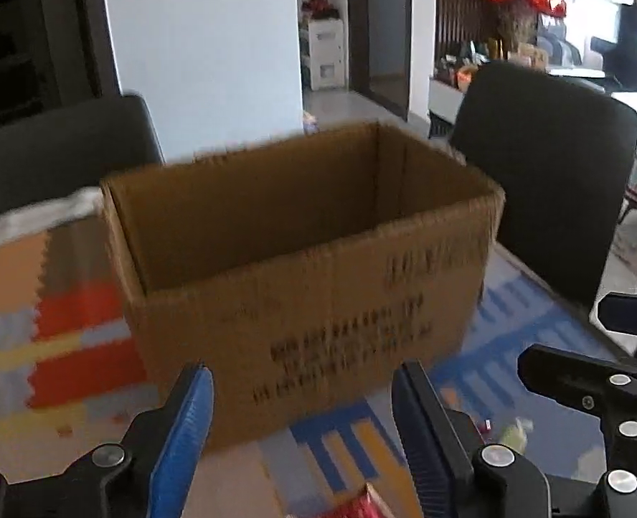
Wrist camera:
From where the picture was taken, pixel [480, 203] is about 25.2 cm away.
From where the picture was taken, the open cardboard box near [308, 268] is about 21.8 cm away.
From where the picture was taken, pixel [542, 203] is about 71.9 cm away.
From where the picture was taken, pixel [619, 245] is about 168.9 cm away.
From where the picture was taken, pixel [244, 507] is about 25.1 cm away.
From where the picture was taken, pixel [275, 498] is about 25.7 cm away.
